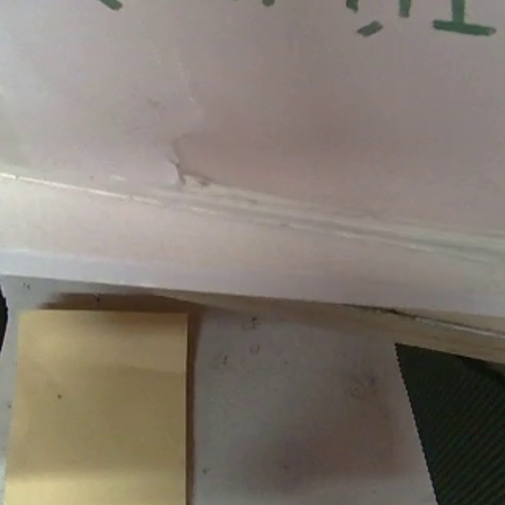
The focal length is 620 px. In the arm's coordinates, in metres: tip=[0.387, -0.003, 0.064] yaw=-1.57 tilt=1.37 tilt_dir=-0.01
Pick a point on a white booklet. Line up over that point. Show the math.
White booklet: at (208, 47)
Where the gripper would land: (199, 299)
Offset right in the image ≈ -0.001 m
Offset up in the image ≈ 0.000 m
Image right, in the arm's axes = (cos(yaw), sin(yaw)) = (cos(-1.57), sin(-1.57)) = (0.001, -1.000)
Image up, in the arm's axes = (-sin(yaw), cos(yaw)) = (1.000, 0.001)
Move = offset right × image right + offset up × image up = -0.001 × (0.001, -1.000) + 0.000 × (1.000, 0.001) = (0.000, 0.001) m
Target = tip + move = (0.387, -0.003) + (0.000, 0.001) = (0.387, -0.002) m
Distance to move = √(0.000² + 0.001²) = 0.001 m
Already lined up (within 0.02 m)? 0.001 < 0.02, so yes
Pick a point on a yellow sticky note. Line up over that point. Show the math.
Yellow sticky note: at (95, 449)
Where the gripper would land: (199, 299)
Offset right in the image ≈ -0.028 m
Offset up in the image ≈ -0.027 m
Image right, in the arm's axes = (cos(yaw), sin(yaw)) = (cos(-1.57), sin(-1.57)) = (0.001, -1.000)
Image up, in the arm's axes = (-sin(yaw), cos(yaw)) = (1.000, 0.001)
Move = offset right × image right + offset up × image up = -0.028 × (0.001, -1.000) + (-0.027) × (1.000, 0.001) = (-0.027, 0.028) m
Target = tip + move = (0.387, -0.003) + (-0.027, 0.028) = (0.360, 0.025) m
Distance to move = √((-0.027)² + 0.028²) = 0.039 m
Already lined up (within 0.02 m)? 0.039 ≥ 0.02, so no
